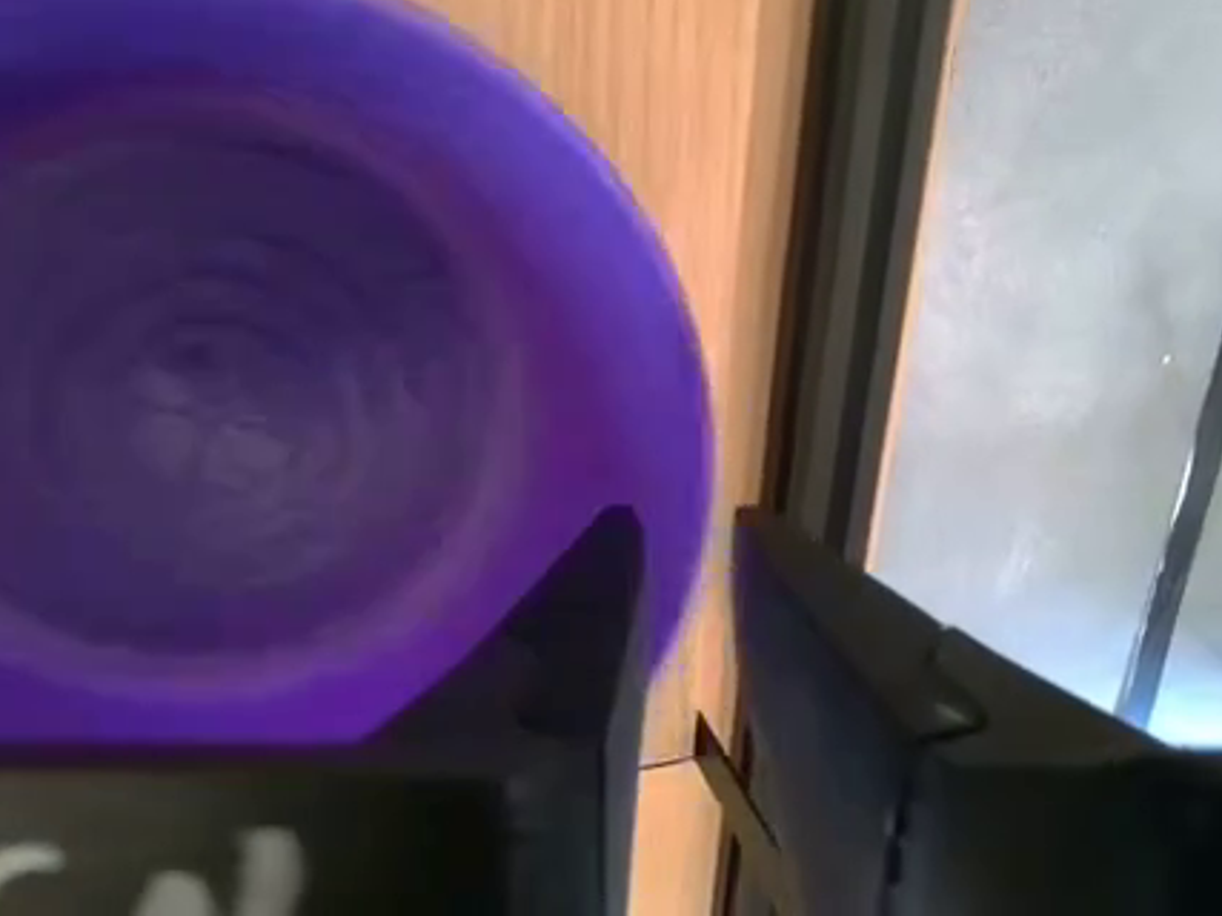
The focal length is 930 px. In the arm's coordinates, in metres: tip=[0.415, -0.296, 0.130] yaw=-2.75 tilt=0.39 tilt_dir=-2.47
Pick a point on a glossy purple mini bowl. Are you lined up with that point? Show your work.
Glossy purple mini bowl: pixel (181, 359)
Spot straight below the gripper: (545, 441)
Error right in the picture ≈ -0.054 m
Error up in the picture ≈ 0.014 m
Picture right, in the arm's axes = (cos(yaw), sin(yaw)) = (cos(-2.75), sin(-2.75)) = (-0.924, -0.382)
Picture up, in the arm's axes = (-sin(yaw), cos(yaw)) = (0.382, -0.924)
Move = error right × picture right + error up × picture up = -0.054 × (-0.924, -0.382) + 0.014 × (0.382, -0.924) = (0.055, 0.008) m
Target = tip + move = (0.415, -0.296) + (0.055, 0.008) = (0.470, -0.288) m
Distance to move = √(0.055² + 0.008²) = 0.056 m
Lined up (within 0.02 m)? 0.056 ≥ 0.02, so no
